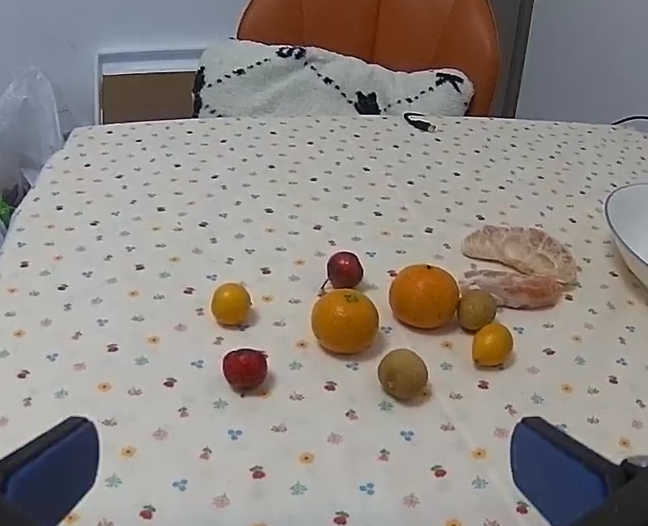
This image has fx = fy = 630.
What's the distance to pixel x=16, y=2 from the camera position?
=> That's 161.1 cm.
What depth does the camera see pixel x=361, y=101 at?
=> The depth is 104.7 cm.
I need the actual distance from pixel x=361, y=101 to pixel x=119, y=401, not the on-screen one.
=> About 82.4 cm, straight-line.
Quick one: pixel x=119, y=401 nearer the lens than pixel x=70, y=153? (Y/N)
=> Y
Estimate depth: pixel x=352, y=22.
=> About 112.1 cm.
